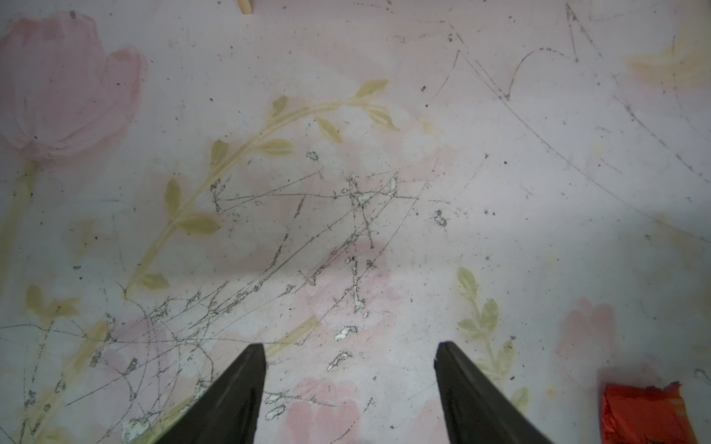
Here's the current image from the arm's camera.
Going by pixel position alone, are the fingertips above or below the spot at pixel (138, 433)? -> Above.
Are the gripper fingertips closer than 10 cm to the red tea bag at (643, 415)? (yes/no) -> No.
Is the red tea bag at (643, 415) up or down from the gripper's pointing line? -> Down.
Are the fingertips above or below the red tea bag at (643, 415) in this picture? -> Above.
